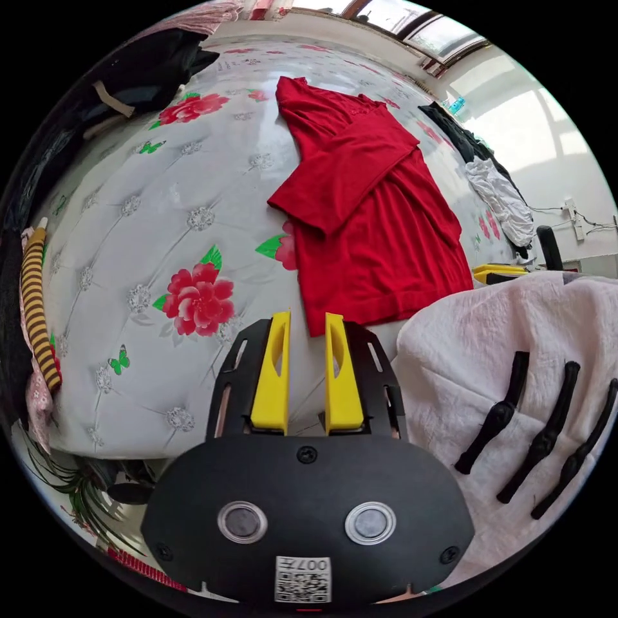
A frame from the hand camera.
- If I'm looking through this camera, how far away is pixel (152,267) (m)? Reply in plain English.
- The camera is separated from pixel (152,267) by 0.193 meters.
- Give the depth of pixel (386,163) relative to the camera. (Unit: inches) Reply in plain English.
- Looking through the camera, pixel (386,163) is about 11.8 inches away.
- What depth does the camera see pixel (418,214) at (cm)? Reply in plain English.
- Relative to the camera, pixel (418,214) sits at a depth of 32.1 centimeters.
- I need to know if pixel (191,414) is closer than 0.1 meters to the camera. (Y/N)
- N
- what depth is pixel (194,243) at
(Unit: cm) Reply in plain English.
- Looking through the camera, pixel (194,243) is about 21.2 centimeters away.
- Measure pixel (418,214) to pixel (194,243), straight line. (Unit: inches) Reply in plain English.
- The 3D distance between pixel (418,214) and pixel (194,243) comes to 16.9 inches.
